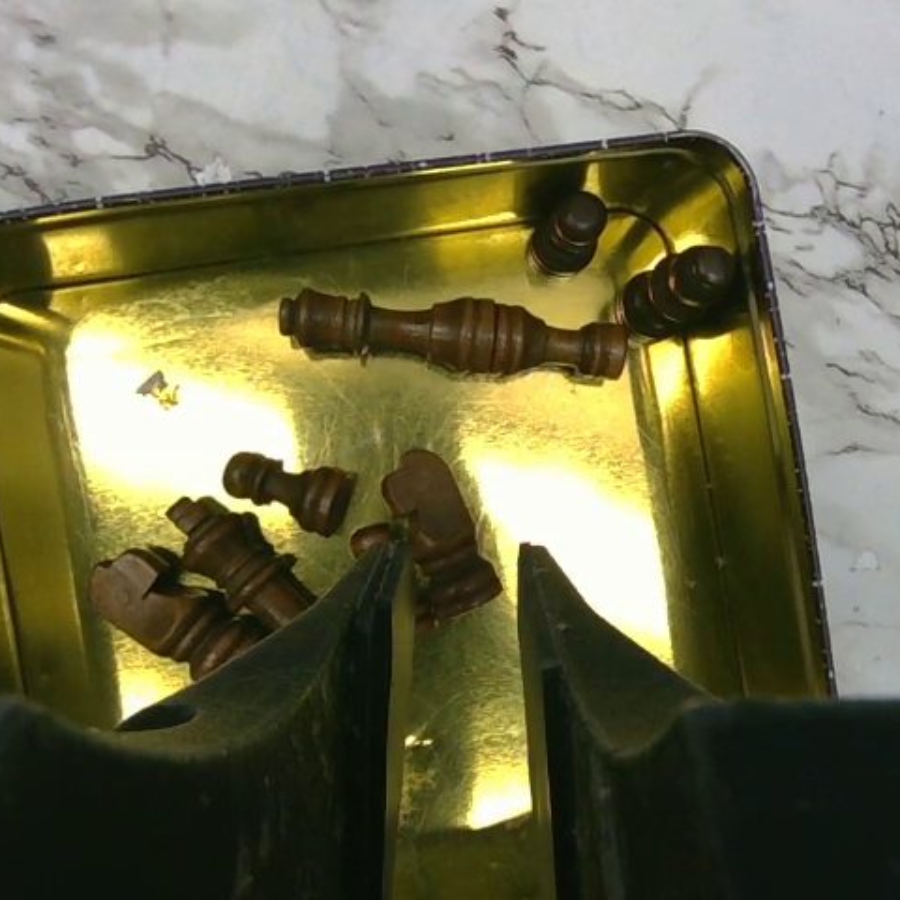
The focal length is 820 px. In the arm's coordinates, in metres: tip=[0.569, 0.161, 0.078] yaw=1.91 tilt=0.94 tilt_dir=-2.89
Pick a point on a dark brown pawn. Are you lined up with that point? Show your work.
Dark brown pawn: at (672, 295)
Where the gripper would land if it went straight down: (451, 548)
Error right in the picture ≈ 0.046 m
Error up in the picture ≈ 0.054 m
Picture right, in the arm's axes = (cos(yaw), sin(yaw)) = (cos(1.91), sin(1.91)) = (-0.333, 0.943)
Picture up, in the arm's axes = (-sin(yaw), cos(yaw)) = (-0.943, -0.333)
Move = error right × picture right + error up × picture up = 0.046 × (-0.333, 0.943) + 0.054 × (-0.943, -0.333) = (-0.066, 0.025) m
Goal = tip + move = (0.569, 0.161) + (-0.066, 0.025) = (0.503, 0.186) m
Distance to move = √((-0.066)² + 0.025²) = 0.071 m
Lined up (within 0.02 m)? 0.071 ≥ 0.02, so no
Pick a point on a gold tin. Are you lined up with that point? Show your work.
Gold tin: at (10, 317)
Where the gripper would land if it went straight down: (451, 548)
Error right in the picture ≈ -0.099 m
Error up in the picture ≈ 0.052 m
Picture right, in the arm's axes = (cos(yaw), sin(yaw)) = (cos(1.91), sin(1.91)) = (-0.333, 0.943)
Picture up, in the arm's axes = (-sin(yaw), cos(yaw)) = (-0.943, -0.333)
Move = error right × picture right + error up × picture up = -0.099 × (-0.333, 0.943) + 0.052 × (-0.943, -0.333) = (-0.016, -0.111) m
Goal = tip + move = (0.569, 0.161) + (-0.016, -0.111) = (0.553, 0.050) m
Distance to move = √((-0.016)² + (-0.111)²) = 0.112 m
Lined up (within 0.02 m)? 0.112 ≥ 0.02, so no
